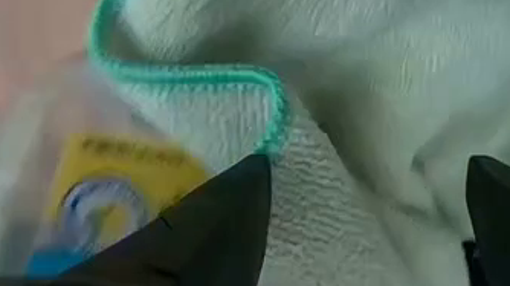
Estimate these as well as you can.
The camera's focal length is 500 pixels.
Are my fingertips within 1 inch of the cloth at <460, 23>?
no
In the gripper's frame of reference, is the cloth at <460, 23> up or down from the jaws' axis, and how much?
3.0 cm up
